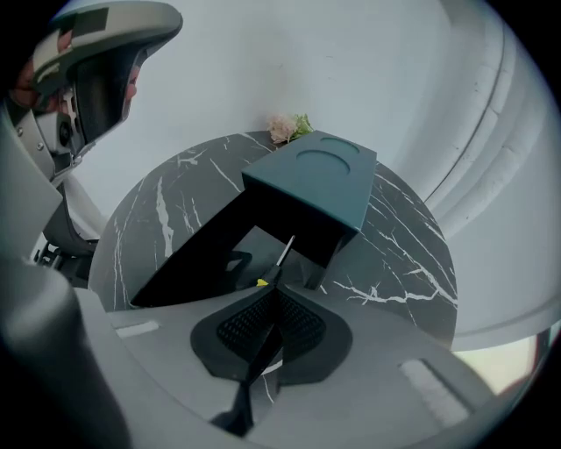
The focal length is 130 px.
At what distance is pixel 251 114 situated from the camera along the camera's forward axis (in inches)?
14.68

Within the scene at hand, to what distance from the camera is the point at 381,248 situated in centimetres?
16.8

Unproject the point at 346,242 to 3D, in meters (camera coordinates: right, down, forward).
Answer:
(0.069, 0.020, 0.125)

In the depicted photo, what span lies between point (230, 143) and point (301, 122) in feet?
0.744

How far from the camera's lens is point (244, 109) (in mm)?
354

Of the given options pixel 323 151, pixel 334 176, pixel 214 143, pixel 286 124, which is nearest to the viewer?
pixel 334 176

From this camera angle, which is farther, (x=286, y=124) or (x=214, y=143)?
(x=214, y=143)

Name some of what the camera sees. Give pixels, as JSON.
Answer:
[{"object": "thin bright metal shaft", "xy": [283, 255]}]

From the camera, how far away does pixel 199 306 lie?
0.207 ft

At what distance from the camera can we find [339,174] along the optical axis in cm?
15.8

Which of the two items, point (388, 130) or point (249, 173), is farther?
point (388, 130)

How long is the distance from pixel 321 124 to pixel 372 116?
0.768 ft

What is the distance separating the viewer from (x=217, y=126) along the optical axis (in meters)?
0.382

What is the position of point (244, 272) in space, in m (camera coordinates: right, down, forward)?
(-0.040, 0.058, 0.147)

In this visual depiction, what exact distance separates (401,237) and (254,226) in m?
0.245

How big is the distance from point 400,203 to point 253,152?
375 mm

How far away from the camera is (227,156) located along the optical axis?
0.308 meters

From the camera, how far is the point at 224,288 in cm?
13.6
